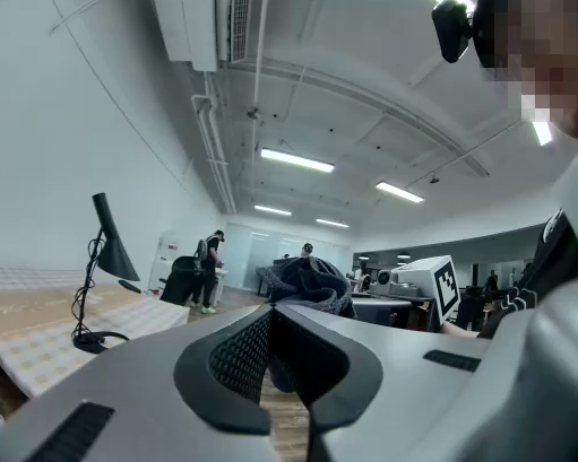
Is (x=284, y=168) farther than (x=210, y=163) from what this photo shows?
Yes

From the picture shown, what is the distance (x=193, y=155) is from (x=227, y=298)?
3.525m

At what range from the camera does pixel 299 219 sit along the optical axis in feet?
19.634

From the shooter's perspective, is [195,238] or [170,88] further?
[195,238]

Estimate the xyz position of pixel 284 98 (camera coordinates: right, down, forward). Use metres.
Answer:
(-0.032, -2.090, 2.274)

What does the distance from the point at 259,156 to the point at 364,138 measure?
245.1cm

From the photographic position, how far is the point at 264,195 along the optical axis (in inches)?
227.63

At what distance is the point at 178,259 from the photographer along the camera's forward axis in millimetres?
1242

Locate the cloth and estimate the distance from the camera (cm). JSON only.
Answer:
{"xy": [307, 281], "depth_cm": 14.0}

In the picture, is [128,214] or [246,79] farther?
[246,79]

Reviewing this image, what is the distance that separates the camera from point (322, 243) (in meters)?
5.938

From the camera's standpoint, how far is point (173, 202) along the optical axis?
7.904 feet

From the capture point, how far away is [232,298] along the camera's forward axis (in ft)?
13.954

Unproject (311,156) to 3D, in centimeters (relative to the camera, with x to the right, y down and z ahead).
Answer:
(54.4, -172.1, 374.9)

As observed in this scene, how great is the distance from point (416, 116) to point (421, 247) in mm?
4059

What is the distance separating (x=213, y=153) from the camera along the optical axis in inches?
100.17

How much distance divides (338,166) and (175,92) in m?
3.616

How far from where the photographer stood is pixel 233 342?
0.075m

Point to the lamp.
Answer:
(109, 245)
